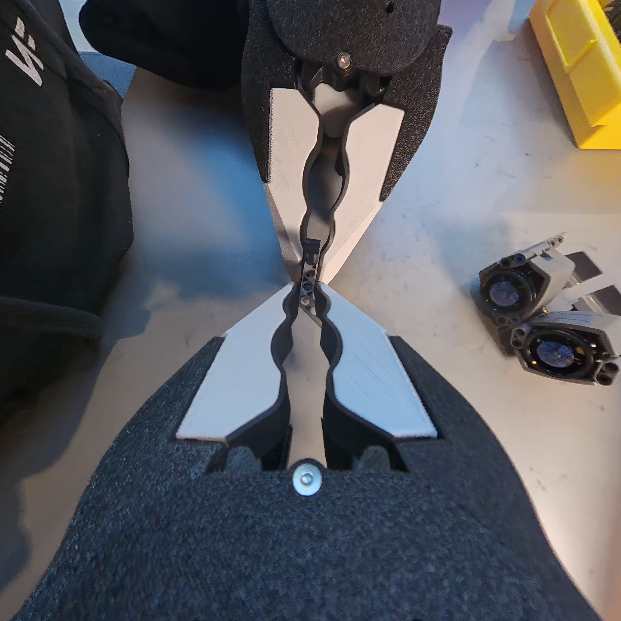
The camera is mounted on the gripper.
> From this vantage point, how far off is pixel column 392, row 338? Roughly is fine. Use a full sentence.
The depth of pixel column 392, row 338 is 4 inches.
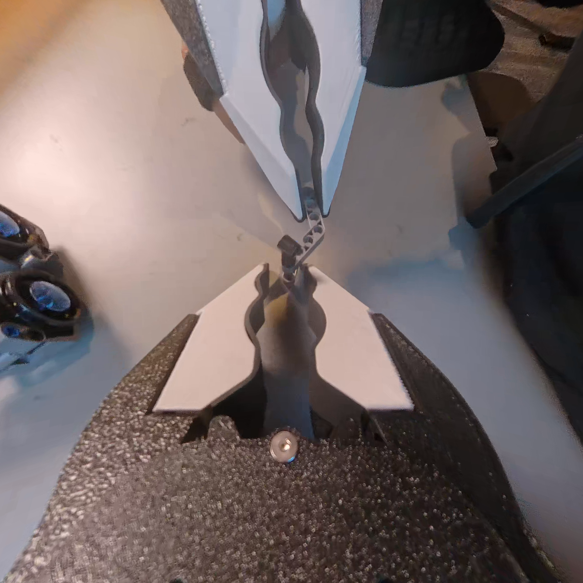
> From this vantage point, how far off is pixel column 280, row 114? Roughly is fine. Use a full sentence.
The depth of pixel column 280, row 114 is 4 inches.
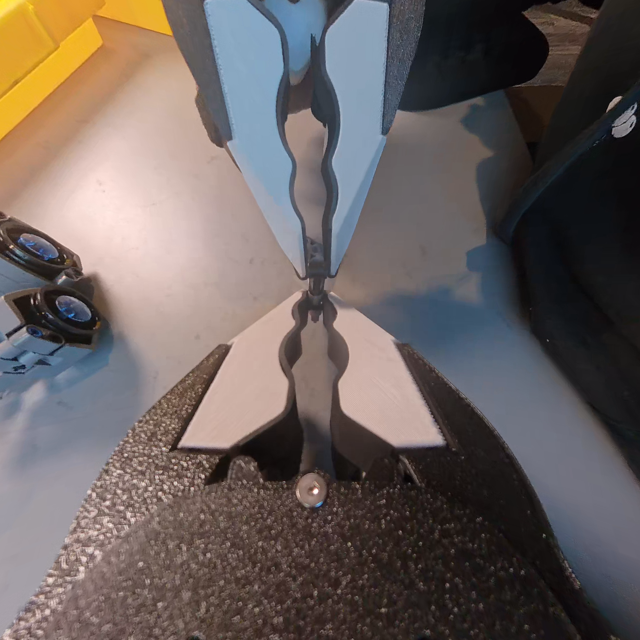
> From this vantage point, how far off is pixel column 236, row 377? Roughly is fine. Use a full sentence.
The depth of pixel column 236, row 377 is 3 inches.
